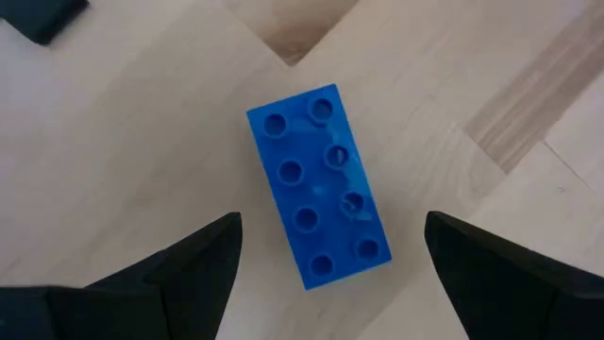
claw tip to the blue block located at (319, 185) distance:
1.6 cm
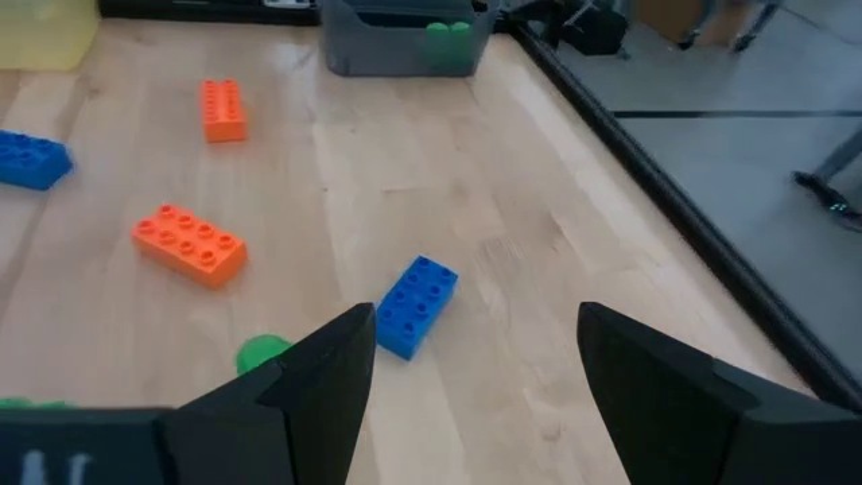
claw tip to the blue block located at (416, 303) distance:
15.5 cm
